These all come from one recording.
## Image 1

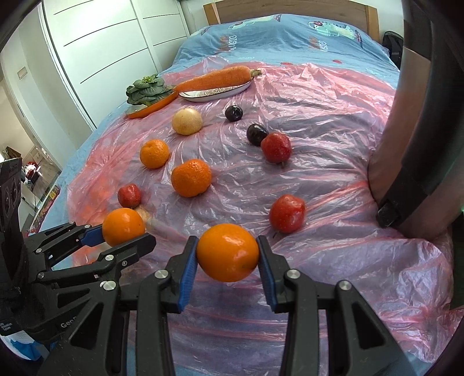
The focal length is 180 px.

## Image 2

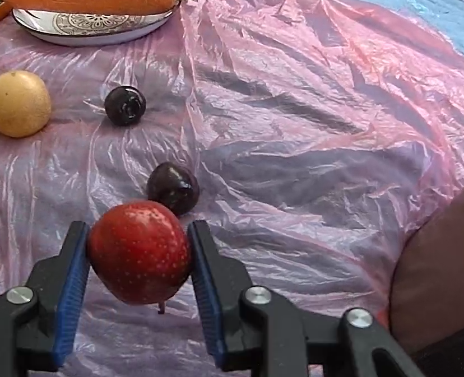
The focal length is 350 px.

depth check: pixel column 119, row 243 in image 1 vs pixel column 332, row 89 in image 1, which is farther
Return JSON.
{"value": "pixel column 332, row 89 in image 1"}

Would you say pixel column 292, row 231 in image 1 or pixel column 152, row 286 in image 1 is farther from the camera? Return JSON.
{"value": "pixel column 292, row 231 in image 1"}

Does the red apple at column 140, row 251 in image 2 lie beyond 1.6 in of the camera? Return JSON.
{"value": true}

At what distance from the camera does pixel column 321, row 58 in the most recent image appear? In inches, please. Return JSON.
{"value_in": 12}

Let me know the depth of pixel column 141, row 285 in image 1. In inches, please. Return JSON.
{"value_in": 3}

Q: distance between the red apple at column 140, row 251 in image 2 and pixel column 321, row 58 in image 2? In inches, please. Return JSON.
{"value_in": 11}

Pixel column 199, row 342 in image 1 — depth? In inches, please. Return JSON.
{"value_in": 4}

